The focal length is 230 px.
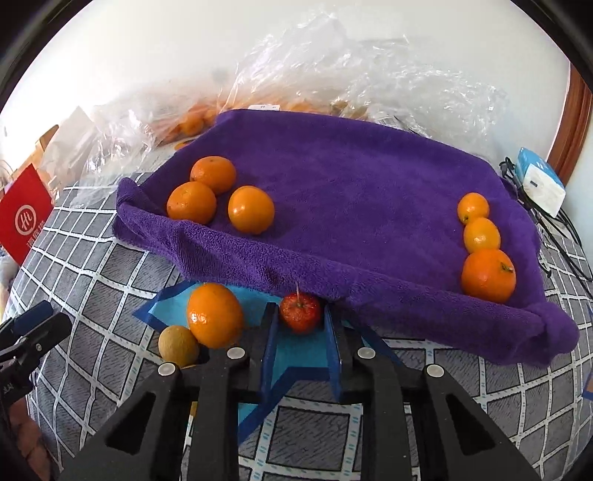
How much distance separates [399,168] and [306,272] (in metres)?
0.179

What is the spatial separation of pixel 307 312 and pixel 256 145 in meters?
0.207

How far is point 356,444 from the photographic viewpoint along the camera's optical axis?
8.1 cm

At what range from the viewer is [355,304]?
112mm

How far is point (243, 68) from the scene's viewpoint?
10.42 inches

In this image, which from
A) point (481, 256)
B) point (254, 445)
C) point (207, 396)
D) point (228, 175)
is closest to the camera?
point (207, 396)

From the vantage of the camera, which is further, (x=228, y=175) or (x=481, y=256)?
(x=228, y=175)

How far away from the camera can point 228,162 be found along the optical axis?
18.0 cm

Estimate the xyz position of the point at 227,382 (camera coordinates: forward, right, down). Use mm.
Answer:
(61, -23, 41)

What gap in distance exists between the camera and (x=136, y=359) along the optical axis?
0.102 meters

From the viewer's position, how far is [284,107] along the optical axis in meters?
0.262

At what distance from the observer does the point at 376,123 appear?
221mm

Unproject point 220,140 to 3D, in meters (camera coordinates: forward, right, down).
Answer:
(0.221, -0.090, -0.125)

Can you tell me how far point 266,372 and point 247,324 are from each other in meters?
0.055

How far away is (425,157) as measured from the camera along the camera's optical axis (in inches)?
8.46

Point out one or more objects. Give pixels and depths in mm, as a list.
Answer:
- purple towel (334,178): 203 mm
- mandarin (215,315): 102 mm
- small yellow-brown fruit (179,346): 97 mm
- blue star-shaped mat (297,355): 114 mm
- small red fruit (300,313): 110 mm

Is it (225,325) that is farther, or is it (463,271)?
(463,271)

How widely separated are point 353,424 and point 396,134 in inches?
10.52
